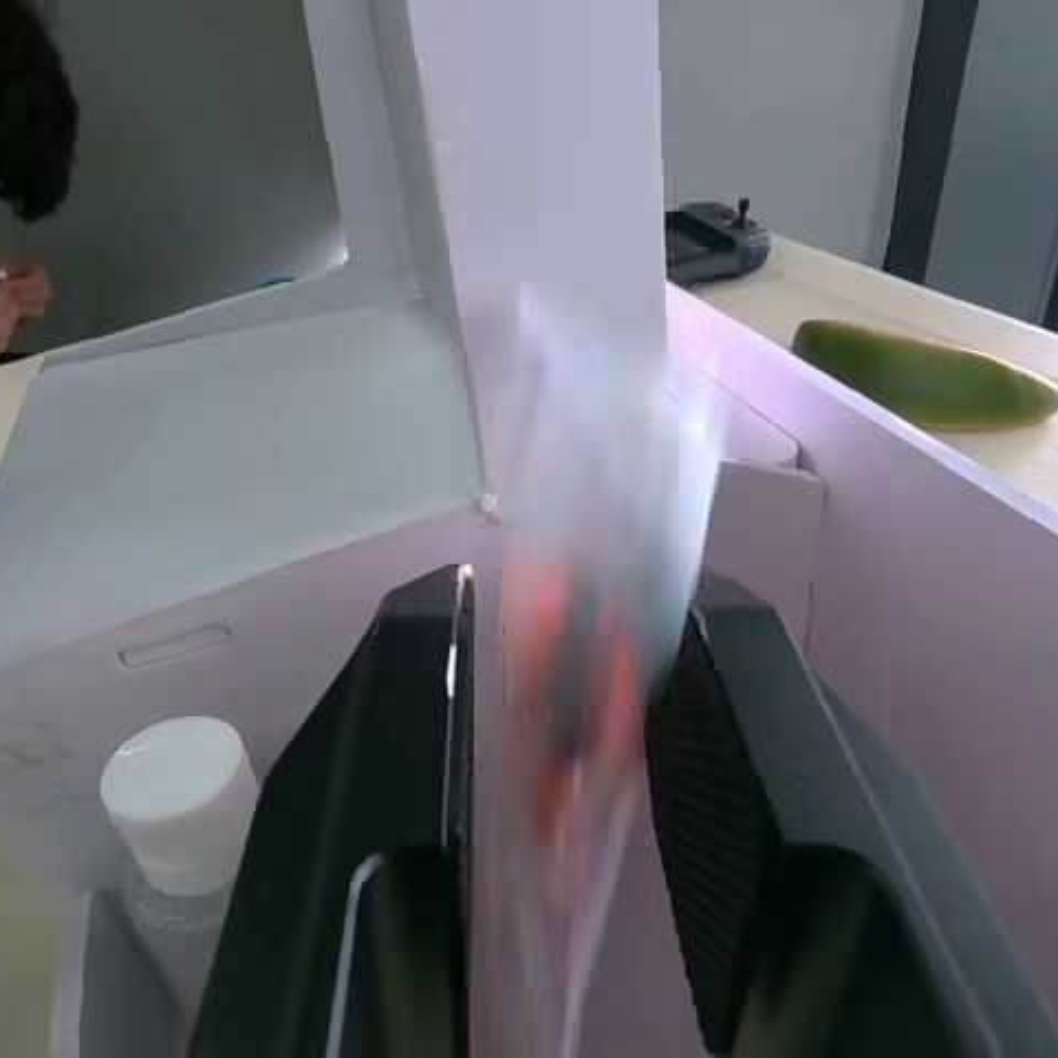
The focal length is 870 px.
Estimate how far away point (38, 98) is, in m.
0.82
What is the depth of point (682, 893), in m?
0.07
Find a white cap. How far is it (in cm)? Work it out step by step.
Location: (181, 783)
Opposite edges: (155, 725), (216, 888)
Size in the image = sqrt((216 - 155)^2 + (888 - 725)^2) = 174 px
Actual size ≈ 2.8 cm
Depth = focal length * actual size / size in the image = 870 * 2.8 / 174 = 14.0 cm
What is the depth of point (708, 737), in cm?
6.8
